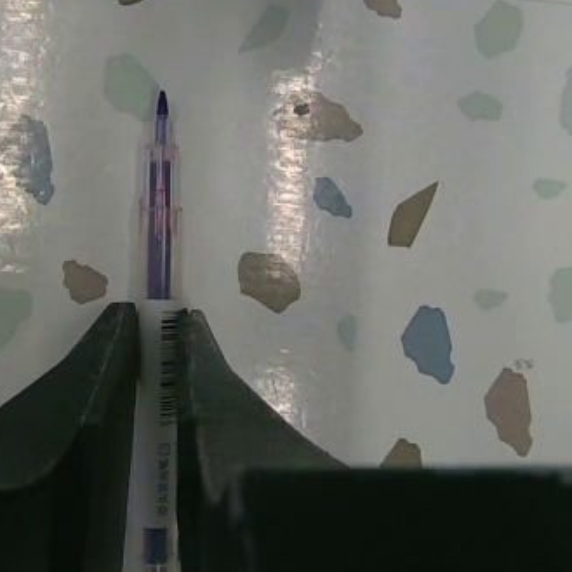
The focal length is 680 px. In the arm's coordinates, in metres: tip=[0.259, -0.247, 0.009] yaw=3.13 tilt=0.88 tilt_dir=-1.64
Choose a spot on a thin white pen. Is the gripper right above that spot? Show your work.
Thin white pen: at (157, 197)
Going straight down, the gripper lands at: (155, 319)
Gap right in the image ≈ 0.001 m
Gap up in the image ≈ 0.028 m
Image right, in the arm's axes = (cos(yaw), sin(yaw)) = (cos(3.13), sin(3.13)) = (-1.000, 0.012)
Image up, in the arm's axes = (-sin(yaw), cos(yaw)) = (-0.012, -1.000)
Move = gap right * image right + gap up * image up = 0.001 * (-1.000, 0.012) + 0.028 * (-0.012, -1.000) = (-0.001, -0.028) m
Target = tip + move = (0.259, -0.247) + (-0.001, -0.028) = (0.258, -0.275) m
Length of the move = sqrt((-0.001)^2 + (-0.028)^2) = 0.028 m
Lined up (within 0.02 m)? 0.028 >= 0.02, so no
